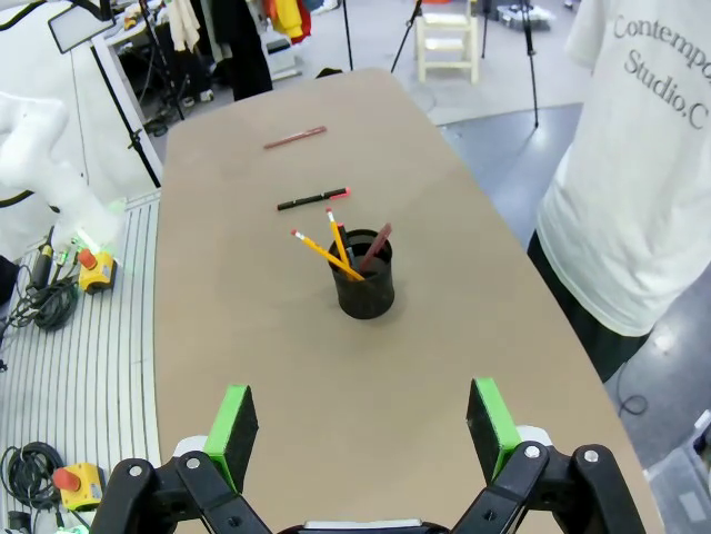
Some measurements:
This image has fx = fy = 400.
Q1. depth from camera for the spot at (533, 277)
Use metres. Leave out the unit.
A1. 0.573

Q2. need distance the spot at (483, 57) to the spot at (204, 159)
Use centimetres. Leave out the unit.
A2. 287.1

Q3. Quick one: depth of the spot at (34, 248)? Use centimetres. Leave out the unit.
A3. 93.2

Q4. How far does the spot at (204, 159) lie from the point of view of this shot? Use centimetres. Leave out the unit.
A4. 83.6

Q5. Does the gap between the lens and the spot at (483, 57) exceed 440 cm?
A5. no

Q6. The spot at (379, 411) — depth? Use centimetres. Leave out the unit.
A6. 49.0

